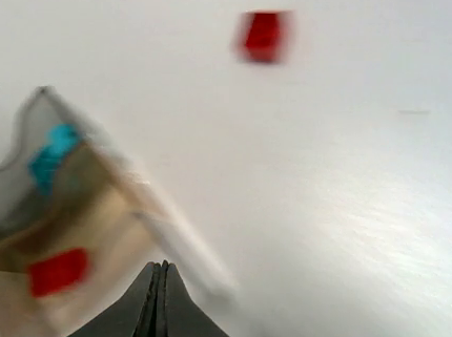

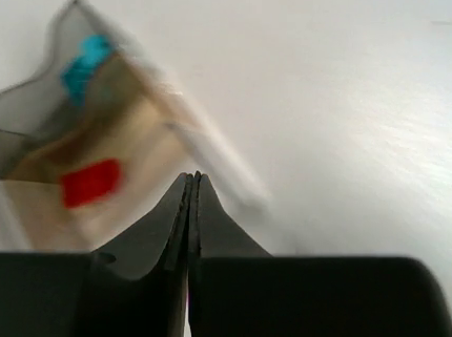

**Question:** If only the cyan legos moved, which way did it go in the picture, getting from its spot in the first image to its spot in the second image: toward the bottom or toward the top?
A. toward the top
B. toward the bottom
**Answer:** A.

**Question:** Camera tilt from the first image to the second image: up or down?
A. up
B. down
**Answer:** B.

